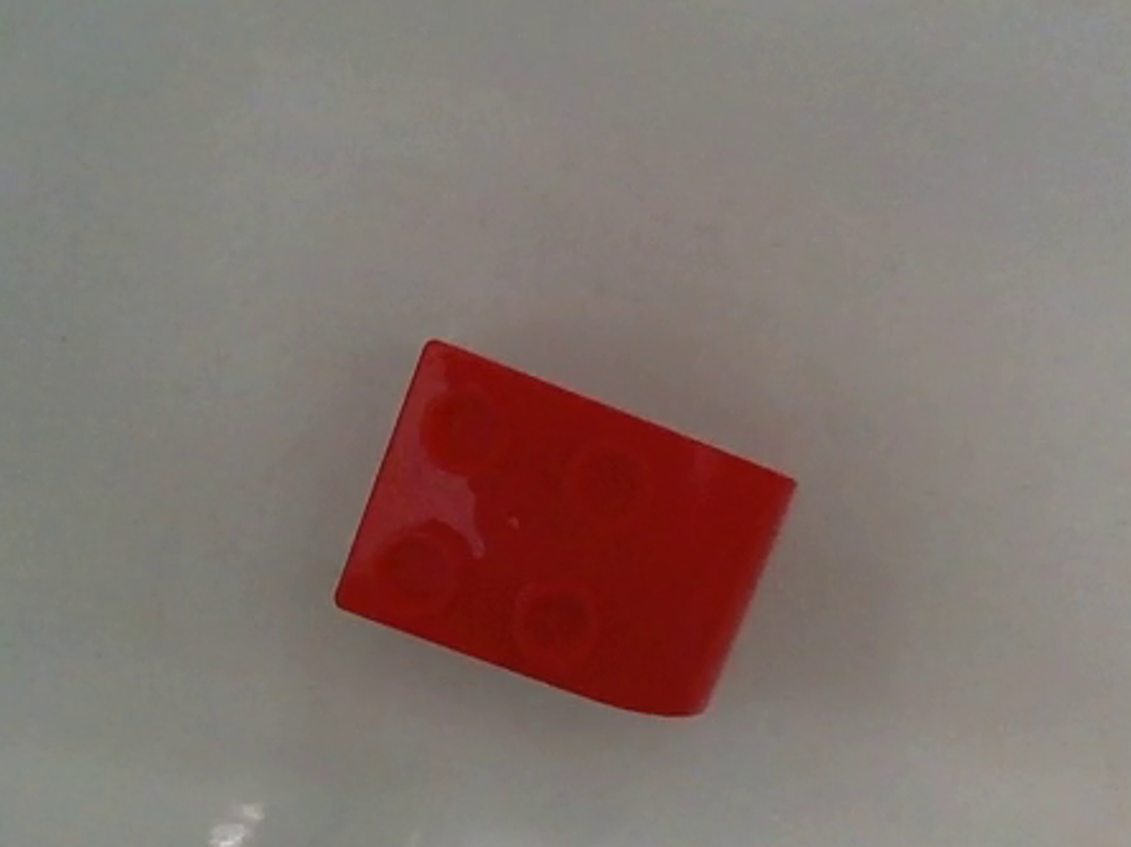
<question>Longest visible extent of the small red square plastic brick?
Options: 7.5 cm | 4.3 cm</question>
<answer>4.3 cm</answer>
<question>The small red square plastic brick width?
Options: 3.0 cm | 1.3 cm | 2.0 cm</question>
<answer>3.0 cm</answer>
<question>From the camera, how far is the small red square plastic brick?
Options: 10.9 cm | 7.5 cm</question>
<answer>10.9 cm</answer>
